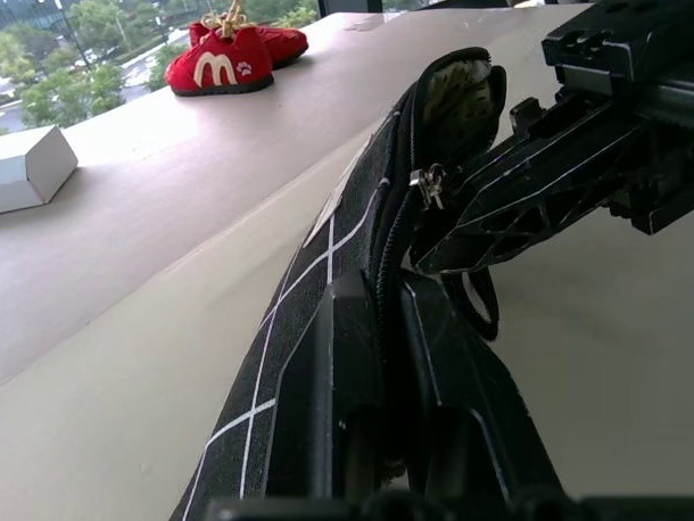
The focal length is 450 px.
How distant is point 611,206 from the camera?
0.149m

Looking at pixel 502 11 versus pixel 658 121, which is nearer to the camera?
pixel 658 121

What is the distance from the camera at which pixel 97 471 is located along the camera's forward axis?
0.549 feet

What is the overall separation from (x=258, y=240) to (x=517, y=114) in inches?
6.41

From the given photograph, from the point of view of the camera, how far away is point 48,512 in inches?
6.21

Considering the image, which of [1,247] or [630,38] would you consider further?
[1,247]

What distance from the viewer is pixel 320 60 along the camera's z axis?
54.9cm

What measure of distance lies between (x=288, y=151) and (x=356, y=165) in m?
0.235

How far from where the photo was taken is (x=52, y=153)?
36.5cm

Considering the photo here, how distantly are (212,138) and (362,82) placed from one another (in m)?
0.165

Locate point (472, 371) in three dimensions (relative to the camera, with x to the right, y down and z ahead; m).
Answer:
(0.018, 0.016, 0.065)

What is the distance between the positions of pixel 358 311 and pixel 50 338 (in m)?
0.224

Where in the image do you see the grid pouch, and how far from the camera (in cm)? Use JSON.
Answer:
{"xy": [284, 331], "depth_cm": 12.0}

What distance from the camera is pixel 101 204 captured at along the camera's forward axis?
13.35 inches

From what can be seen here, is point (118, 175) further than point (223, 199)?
Yes

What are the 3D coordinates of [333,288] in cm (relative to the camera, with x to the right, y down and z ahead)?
(-0.2, 0.5, 8.1)

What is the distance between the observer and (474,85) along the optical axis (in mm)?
151

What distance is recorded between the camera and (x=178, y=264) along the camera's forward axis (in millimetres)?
263
